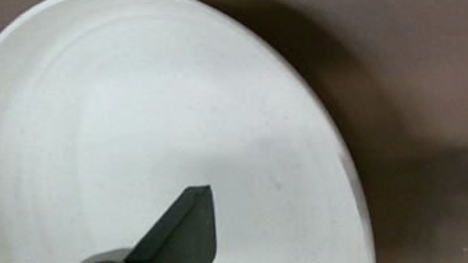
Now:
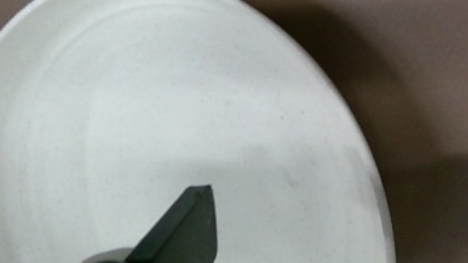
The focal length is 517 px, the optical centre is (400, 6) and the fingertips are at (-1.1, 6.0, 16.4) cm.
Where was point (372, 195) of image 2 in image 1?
[353, 198]
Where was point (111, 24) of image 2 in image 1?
[98, 34]
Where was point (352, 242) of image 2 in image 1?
[336, 241]
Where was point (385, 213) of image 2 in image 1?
[365, 215]
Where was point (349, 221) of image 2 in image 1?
[332, 221]
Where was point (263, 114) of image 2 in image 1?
[249, 120]
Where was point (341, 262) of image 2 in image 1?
[326, 260]
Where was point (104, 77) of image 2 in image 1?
[94, 85]
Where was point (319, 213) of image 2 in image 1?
[305, 213]
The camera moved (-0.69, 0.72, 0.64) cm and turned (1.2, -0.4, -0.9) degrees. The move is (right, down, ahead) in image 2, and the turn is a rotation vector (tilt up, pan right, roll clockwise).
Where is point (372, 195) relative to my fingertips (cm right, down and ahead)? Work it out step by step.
In image 1: (353, 198)
Lens distortion: small
Corrected for the turn = (353, 198) rotated by (-1.2, 0.4, 0.9) degrees = (353, 210)
Disparity in x = 353 - 372 = -19 px
Pixels from centre = 353 - 400 = -47 px
Depth = (focal length · move right - pixels from centre · move ahead) / disparity = (517 · (-0.69) - (-47) · 0.64) / (-19) = (-356.73 - (-30.08)) / (-19) = -326.65 / (-19) = 17.2 cm
Right of the camera = (x - centre x) · depth / focal length = (372 - 400) · 17.2 / 517 = -0.9 cm
Down from the camera = (y - centre y) · depth / focal length = (195 - 6) · 17.2 / 517 = 6.3 cm
Offset = (right, down, depth) - fingertips = (-0.9, 6.3, 17.2) - (-1.1, 6.0, 16.4) = (0.2, 0.3, 0.8) cm
If I closed now, would that point be between the fingertips? maybe
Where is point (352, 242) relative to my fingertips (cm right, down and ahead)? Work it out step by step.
In image 1: (336, 241)
Lens distortion: small
Corrected for the turn = (336, 241) rotated by (-1.2, 0.4, 0.9) degrees = (335, 253)
Disparity in x = 335 - 352 = -17 px
Pixels from centre = 335 - 400 = -65 px
Depth = (focal length · move right - pixels from centre · move ahead) / disparity = (517 · (-0.69) - (-65) · 0.64) / (-17) = (-356.73 - (-41.6)) / (-17) = -315.13 / (-17) = 18.5 cm
Right of the camera = (x - centre x) · depth / focal length = (352 - 400) · 18.5 / 517 = -1.7 cm
Down from the camera = (y - centre y) · depth / focal length = (242 - 6) · 18.5 / 517 = 8.4 cm
Offset = (right, down, depth) - fingertips = (-1.7, 8.4, 18.5) - (-1.1, 6.0, 16.4) = (-0.6, 2.4, 2.1) cm
If I closed now, would that point be between the fingertips? no
